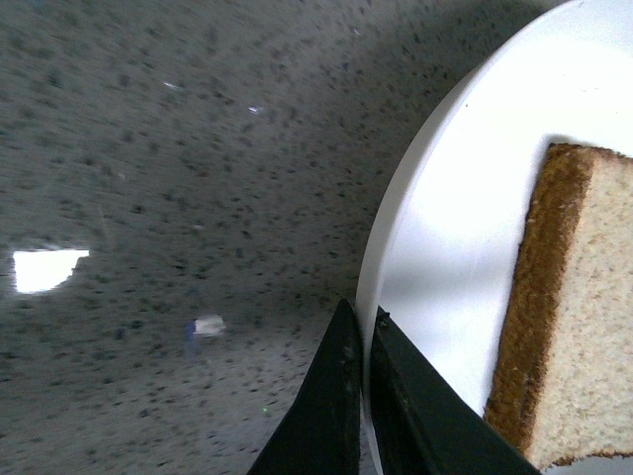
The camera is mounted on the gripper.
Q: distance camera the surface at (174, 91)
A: 10.2 centimetres.
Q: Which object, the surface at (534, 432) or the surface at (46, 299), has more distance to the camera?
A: The surface at (534, 432).
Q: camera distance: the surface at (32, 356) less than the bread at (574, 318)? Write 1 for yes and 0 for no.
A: 1
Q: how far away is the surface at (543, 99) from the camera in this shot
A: 11.2 centimetres.
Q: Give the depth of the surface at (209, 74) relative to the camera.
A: 10.5 centimetres.
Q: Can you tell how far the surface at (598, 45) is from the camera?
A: 10.9 centimetres.
